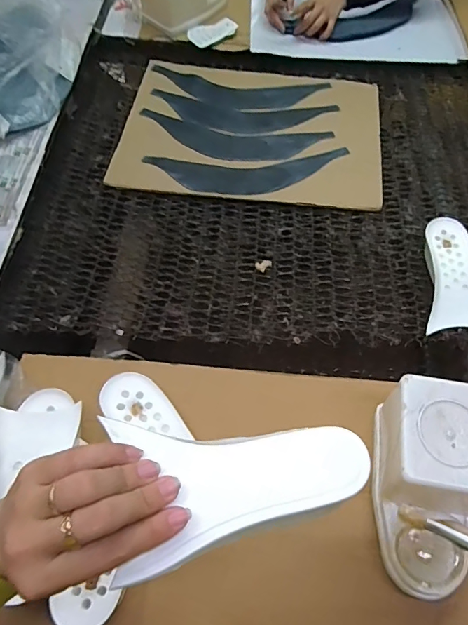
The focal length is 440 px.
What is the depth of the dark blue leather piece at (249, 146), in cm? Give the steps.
Edge pixels: (139, 113), (333, 137)
True span ≈ 36.2 cm
Span in the image = √((333 - 139)² + (137 - 113)²) = 195 px
Depth = focal length · true span / span in the image = 440 · 36.2 / 195 = 81.7 cm
